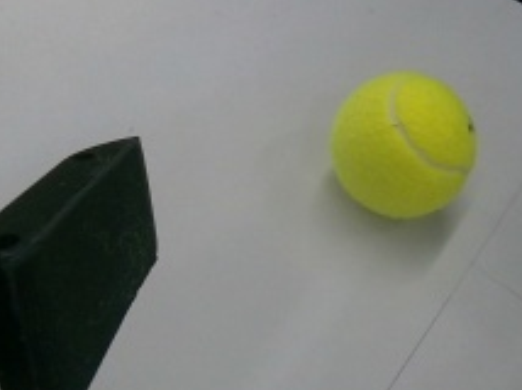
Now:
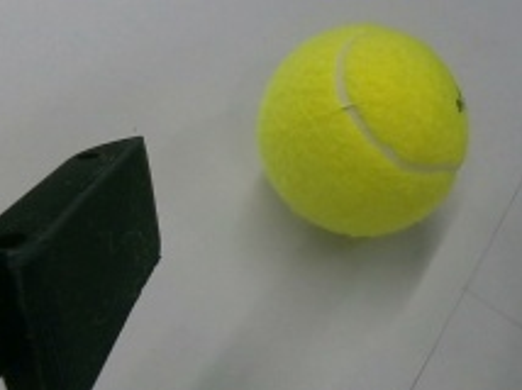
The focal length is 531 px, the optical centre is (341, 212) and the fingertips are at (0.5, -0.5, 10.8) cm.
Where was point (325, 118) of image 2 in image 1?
[381, 131]
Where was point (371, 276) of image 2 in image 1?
[403, 248]
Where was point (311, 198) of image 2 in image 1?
[367, 185]
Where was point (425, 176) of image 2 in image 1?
[445, 173]
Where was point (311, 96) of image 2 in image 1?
[371, 116]
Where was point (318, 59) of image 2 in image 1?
[377, 93]
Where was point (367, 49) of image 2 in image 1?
[410, 88]
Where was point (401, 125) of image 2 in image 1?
[430, 138]
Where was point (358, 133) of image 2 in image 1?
[402, 142]
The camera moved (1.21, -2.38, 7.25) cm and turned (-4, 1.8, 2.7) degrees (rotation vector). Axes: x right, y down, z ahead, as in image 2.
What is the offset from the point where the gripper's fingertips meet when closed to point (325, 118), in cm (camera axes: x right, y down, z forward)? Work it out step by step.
In image 1: (381, 131)
Lens distortion: small
Corrected for the turn = (381, 131) rotated by (4, -1.8, -2.7) degrees = (360, 91)
Disparity in x = 360 - 325 = 35 px
Pixels from centre = 360 - 341 = 19 px
Depth = (focal length * move right - pixels from centre * move ahead) / disparity = (531 * 1.21 - 19 * 7.25) / 35 = (642.51 - 137.75) / 35 = 504.76 / 35 = 14.4 cm
Right of the camera = (x - centre x) * depth / focal length = (325 - 341) * 14.4 / 531 = -0.4 cm
Down from the camera = (y - centre y) * depth / focal length = (118 - 212) * 14.4 / 531 = -2.5 cm
Offset = (right, down, depth) - fingertips = (-0.4, -2.5, 14.4) - (0.5, -0.5, 10.8) = (-0.9, -2.0, 3.6) cm
Would closing now pinch that exact spot? no
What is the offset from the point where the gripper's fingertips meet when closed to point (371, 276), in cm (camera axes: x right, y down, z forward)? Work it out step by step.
In image 1: (403, 248)
Lens distortion: small
Corrected for the turn = (403, 248) rotated by (4, -1.8, -2.7) degrees = (387, 208)
Disparity in y = 208 - 276 = -68 px
Pixels from centre = 208 - 212 = -4 px
Depth = (focal length * move down - pixels from centre * move ahead) / disparity = (531 * (-2.38) - (-4) * 7.25) / (-68) = (-1263.78 - (-29)) / (-68) = -1234.78 / (-68) = 18.2 cm
Right of the camera = (x - centre x) * depth / focal length = (371 - 341) * 18.2 / 531 = 1.0 cm
Down from the camera = (y - centre y) * depth / focal length = (276 - 212) * 18.2 / 531 = 2.2 cm
Offset = (right, down, depth) - fingertips = (1.0, 2.2, 18.2) - (0.5, -0.5, 10.8) = (0.5, 2.7, 7.4) cm
Would closing now pinch that exact spot? no
